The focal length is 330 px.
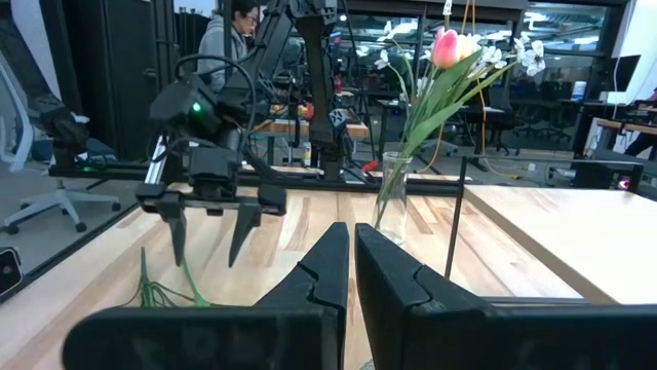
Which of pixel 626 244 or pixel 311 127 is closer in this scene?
pixel 626 244

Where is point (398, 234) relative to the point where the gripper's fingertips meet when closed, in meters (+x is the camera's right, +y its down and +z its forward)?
(0.108, 0.068, 0.445)

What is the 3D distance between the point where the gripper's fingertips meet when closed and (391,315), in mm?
41

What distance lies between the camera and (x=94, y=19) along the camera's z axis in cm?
305.6

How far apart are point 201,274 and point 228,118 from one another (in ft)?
0.695

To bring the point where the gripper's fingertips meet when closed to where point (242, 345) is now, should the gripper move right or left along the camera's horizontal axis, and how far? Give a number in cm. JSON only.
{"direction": "left", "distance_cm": 1.9}

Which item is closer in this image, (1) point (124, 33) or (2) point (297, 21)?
(2) point (297, 21)

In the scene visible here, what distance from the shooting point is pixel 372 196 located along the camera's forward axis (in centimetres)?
74.2

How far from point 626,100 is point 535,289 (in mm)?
3997

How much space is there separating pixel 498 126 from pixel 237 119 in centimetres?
446.8

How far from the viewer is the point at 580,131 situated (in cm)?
359.6

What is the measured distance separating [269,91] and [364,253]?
455mm

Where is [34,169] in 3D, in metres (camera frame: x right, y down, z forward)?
(-1.901, -0.084, 2.150)

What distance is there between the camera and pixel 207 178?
1.334ft

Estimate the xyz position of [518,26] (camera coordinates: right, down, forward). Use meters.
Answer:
(2.578, -2.092, 4.452)

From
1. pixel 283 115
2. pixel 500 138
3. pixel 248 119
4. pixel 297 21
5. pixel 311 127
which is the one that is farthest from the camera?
pixel 500 138

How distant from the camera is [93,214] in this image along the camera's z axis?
8.085ft

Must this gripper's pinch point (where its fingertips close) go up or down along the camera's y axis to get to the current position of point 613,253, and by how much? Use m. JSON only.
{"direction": "down", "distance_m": 0.032}

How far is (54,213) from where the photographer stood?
244.7 cm

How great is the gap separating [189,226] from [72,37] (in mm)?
3713

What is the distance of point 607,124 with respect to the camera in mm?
3201

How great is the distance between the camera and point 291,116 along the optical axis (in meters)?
1.778

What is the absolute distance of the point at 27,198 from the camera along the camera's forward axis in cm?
254.6

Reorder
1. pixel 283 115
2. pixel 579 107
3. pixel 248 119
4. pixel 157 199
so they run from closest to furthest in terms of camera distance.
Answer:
pixel 157 199
pixel 248 119
pixel 283 115
pixel 579 107

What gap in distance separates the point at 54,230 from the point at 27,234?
14.3 cm

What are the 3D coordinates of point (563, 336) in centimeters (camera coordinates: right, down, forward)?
(2.5, 1.6, 3.5)

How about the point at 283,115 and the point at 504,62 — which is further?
the point at 283,115
